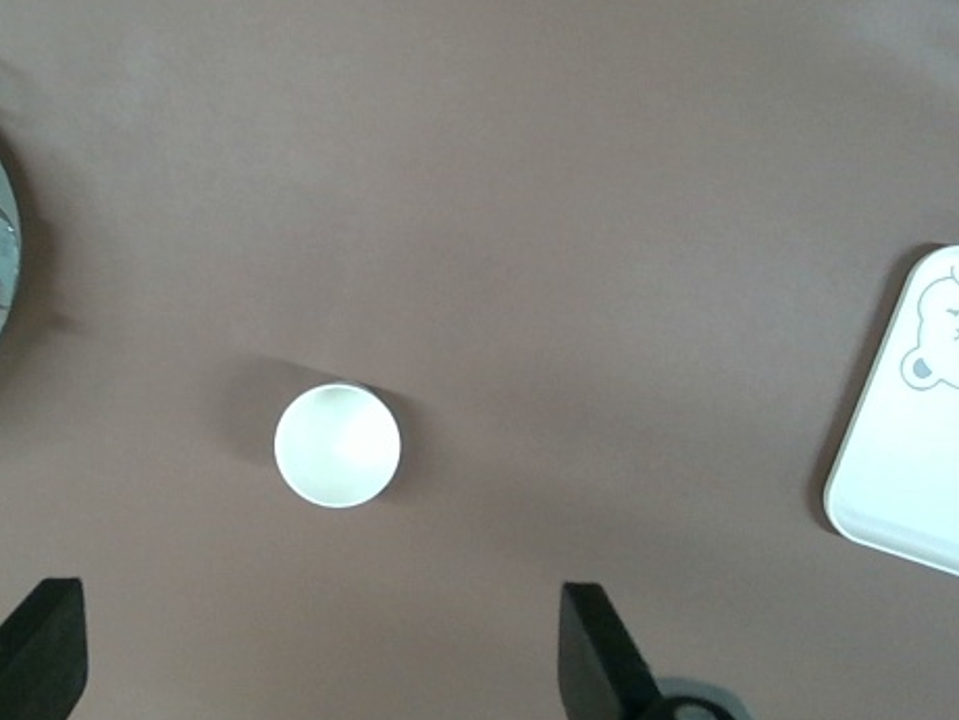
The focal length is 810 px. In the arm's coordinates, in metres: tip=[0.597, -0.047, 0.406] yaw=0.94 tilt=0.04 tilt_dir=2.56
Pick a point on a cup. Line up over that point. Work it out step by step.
Cup: pixel (335, 438)
Where the gripper would land: (358, 397)
Gap right in the image ~ -0.013 m
Gap up in the image ~ -0.026 m
Image right, in the arm's axes = (cos(yaw), sin(yaw)) = (cos(0.94), sin(0.94)) = (0.590, 0.808)
Image up, in the arm's axes = (-sin(yaw), cos(yaw)) = (-0.808, 0.590)
Move = gap right * image right + gap up * image up = -0.013 * (0.590, 0.808) + (-0.026) * (-0.808, 0.590) = (0.013, -0.026) m
New position = tip + move = (0.597, -0.047) + (0.013, -0.026) = (0.610, -0.073) m
Length of the move = sqrt(0.013**2 + (-0.026)**2) = 0.029 m
Lined up to begin with (within 0.02 m)? 0.029 >= 0.02, so no
